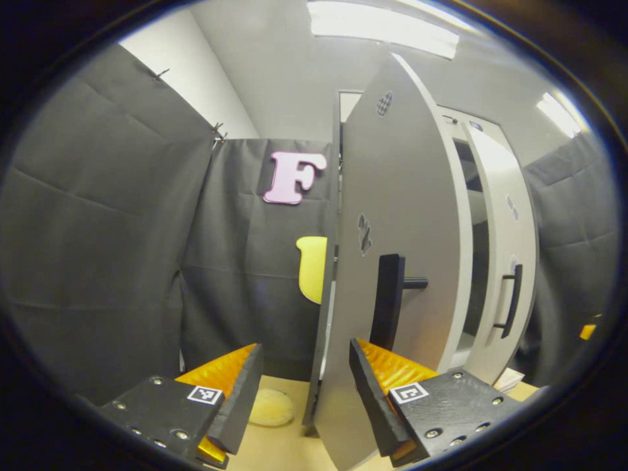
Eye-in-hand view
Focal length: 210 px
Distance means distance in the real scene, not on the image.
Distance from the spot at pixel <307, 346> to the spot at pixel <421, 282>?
830 mm
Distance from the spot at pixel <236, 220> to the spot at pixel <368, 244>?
793 mm
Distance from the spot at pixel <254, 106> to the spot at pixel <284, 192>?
2379 mm
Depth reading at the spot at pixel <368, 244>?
246 mm
